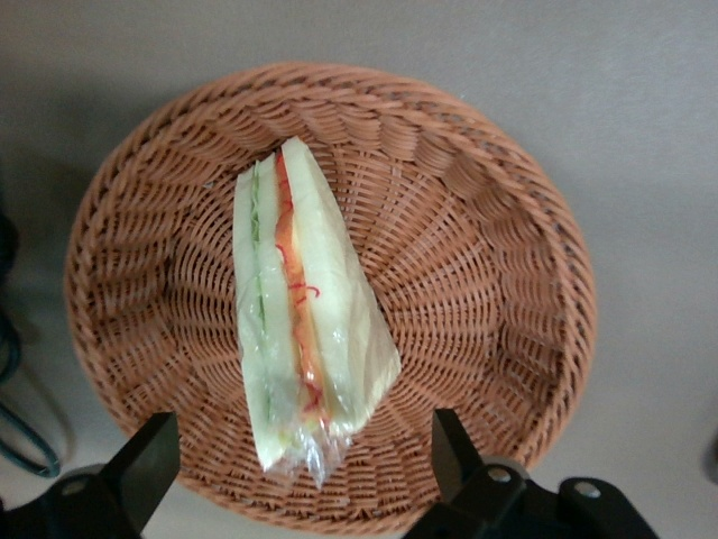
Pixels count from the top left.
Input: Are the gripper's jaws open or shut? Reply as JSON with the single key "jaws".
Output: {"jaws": "open"}
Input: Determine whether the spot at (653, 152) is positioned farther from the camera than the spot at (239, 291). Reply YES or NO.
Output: YES
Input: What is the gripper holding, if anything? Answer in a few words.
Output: Nothing.
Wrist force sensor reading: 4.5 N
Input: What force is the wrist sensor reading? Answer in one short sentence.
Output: The wrist force sensor reads 4.5 N.
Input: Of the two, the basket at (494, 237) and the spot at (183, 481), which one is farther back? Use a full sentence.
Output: Seen from the camera, of the basket at (494, 237) and the spot at (183, 481) the further one is the spot at (183, 481).
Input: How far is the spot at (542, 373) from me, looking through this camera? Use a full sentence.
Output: The distance from the camera to the spot at (542, 373) is 248 mm.
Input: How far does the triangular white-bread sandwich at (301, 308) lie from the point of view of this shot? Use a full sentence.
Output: In camera coordinates, the triangular white-bread sandwich at (301, 308) has a depth of 183 mm.
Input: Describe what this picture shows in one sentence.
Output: A white-bread sandwich in clear wrapping lies in a round reddish-brown wicker basket on a grey surface, with two black gripper fingers at the bottom of the view.
